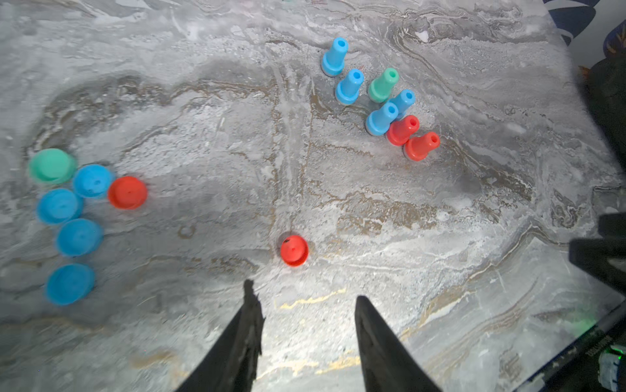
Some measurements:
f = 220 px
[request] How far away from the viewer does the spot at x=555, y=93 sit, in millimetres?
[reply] The spot at x=555, y=93 has a depth from the camera of 334 mm.
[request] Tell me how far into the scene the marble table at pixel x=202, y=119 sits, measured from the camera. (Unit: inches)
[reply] The marble table at pixel x=202, y=119 lies at roughly 8 in from the camera.
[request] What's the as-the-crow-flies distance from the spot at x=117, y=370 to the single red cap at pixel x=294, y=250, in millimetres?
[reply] A straight line from the spot at x=117, y=370 to the single red cap at pixel x=294, y=250 would be 153 mm long.
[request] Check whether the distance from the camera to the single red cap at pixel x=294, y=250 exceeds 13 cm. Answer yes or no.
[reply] yes
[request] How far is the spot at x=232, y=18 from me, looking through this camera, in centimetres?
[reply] Relative to the camera, the spot at x=232, y=18 sits at a depth of 24 cm.
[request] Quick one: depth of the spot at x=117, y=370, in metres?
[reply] From the viewpoint of this photo, the spot at x=117, y=370 is 0.16 m away.
